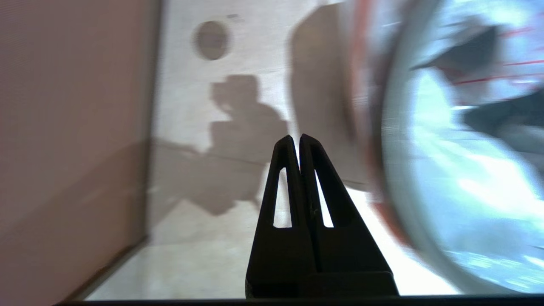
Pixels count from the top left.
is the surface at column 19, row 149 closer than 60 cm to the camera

yes

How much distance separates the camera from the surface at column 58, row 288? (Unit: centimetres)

The depth is 32.9 cm.

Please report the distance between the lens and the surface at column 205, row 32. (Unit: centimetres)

Roughly 43.8 cm.

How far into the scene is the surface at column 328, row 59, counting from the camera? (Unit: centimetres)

Somewhere near 42.8 cm.

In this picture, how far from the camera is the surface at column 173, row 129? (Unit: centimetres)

Somewhere near 47.1 cm.

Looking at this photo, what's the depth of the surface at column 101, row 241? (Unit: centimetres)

The camera is 39.9 cm from the surface at column 101, row 241.

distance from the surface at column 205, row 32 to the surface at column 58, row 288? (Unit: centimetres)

They're about 40.2 cm apart.

